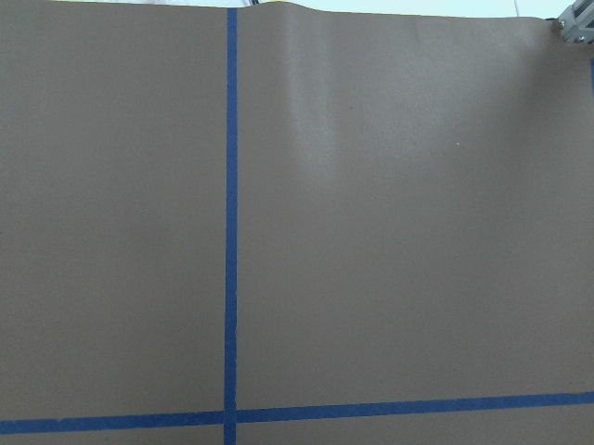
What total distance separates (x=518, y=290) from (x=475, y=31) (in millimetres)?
283

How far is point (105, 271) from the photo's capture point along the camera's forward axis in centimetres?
37.3

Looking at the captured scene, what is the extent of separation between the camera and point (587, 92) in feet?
1.53

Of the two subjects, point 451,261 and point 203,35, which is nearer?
point 451,261

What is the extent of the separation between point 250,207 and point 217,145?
0.07 m

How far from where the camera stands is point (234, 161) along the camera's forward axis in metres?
0.41

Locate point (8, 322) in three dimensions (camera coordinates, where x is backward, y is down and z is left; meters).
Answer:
(-0.356, 0.081, 0.239)

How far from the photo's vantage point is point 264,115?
42.4cm

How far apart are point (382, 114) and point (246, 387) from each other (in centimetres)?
29.0

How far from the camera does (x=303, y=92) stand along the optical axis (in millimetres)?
434

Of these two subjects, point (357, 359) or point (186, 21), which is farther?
point (186, 21)

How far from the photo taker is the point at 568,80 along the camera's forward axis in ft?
1.53

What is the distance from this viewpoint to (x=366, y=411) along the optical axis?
364 mm

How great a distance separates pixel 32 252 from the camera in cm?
37.1

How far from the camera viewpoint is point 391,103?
17.31 inches

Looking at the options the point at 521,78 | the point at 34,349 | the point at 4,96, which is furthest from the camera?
the point at 521,78

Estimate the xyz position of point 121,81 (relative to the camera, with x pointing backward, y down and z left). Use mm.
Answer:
(-419, -139, 171)

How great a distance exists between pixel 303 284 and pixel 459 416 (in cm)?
17.5

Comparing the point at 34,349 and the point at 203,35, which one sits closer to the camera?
the point at 34,349

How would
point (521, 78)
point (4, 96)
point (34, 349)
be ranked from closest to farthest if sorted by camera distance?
point (34, 349)
point (4, 96)
point (521, 78)

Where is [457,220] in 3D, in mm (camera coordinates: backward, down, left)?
(-415, -4, -154)

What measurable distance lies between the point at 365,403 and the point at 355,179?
20.2 cm

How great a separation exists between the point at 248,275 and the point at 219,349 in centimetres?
6.7
